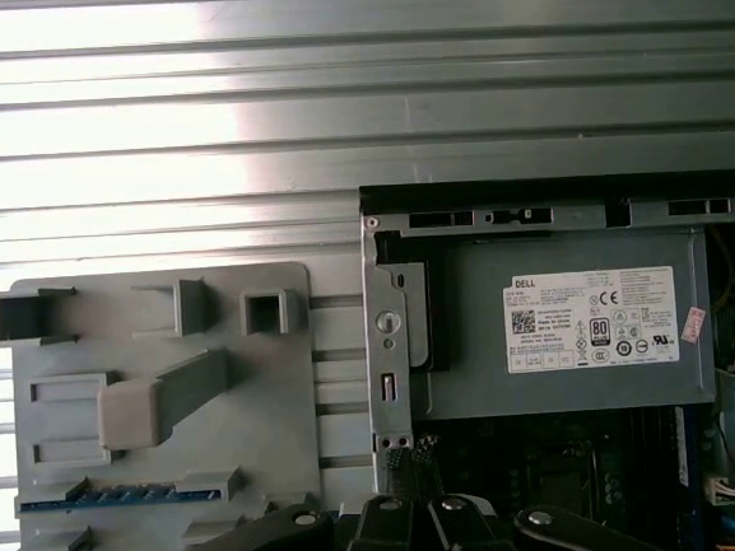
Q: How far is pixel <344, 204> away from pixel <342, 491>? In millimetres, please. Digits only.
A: 213
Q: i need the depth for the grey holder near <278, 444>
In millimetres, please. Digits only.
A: 369
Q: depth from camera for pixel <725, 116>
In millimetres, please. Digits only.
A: 378
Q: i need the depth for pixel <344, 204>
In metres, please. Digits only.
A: 0.379
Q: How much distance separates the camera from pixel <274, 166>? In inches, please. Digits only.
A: 14.9
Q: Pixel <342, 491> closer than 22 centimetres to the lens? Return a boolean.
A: false
